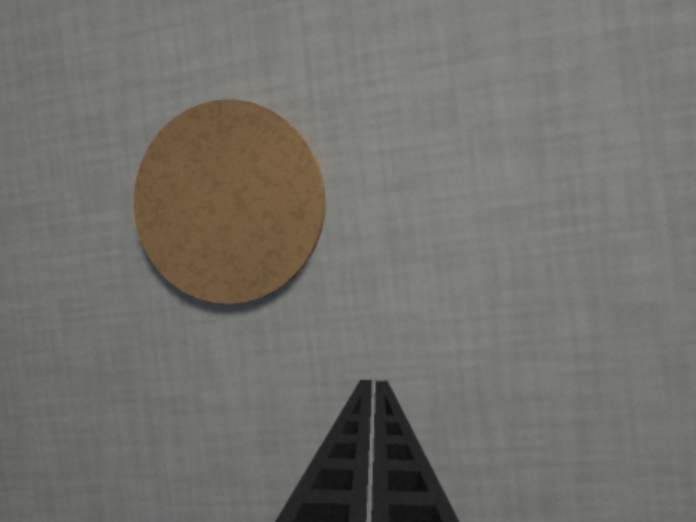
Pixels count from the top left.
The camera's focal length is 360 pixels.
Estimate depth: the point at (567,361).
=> Roughly 0.131 meters from the viewpoint.
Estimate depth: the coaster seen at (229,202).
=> Roughly 0.158 meters from the viewpoint.
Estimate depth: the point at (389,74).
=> Roughly 0.144 meters from the viewpoint.
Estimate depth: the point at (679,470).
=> Roughly 0.122 meters from the viewpoint.
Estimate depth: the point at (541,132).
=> Roughly 0.131 meters from the viewpoint.
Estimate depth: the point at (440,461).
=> Roughly 0.144 meters from the viewpoint.
